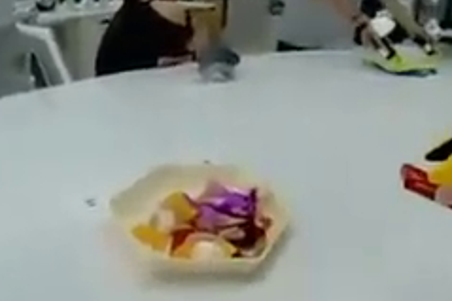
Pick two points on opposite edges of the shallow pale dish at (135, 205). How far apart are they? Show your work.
True span ≈ 20.6 cm
Edge pixels: (114, 218), (288, 218)
Span in pixels = 288 − 114 = 174 px
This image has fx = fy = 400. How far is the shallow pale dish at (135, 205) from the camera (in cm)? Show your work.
Depth = focal length × true span / span in pixels = 400 × 20.6 / 174 = 47.4 cm
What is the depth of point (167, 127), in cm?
72.4
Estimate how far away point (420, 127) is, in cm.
86.8
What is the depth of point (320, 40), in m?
1.560
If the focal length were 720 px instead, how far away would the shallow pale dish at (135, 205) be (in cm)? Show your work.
Depth = focal length × true span / span in pixels = 720 × 20.6 / 174 = 85.2 cm
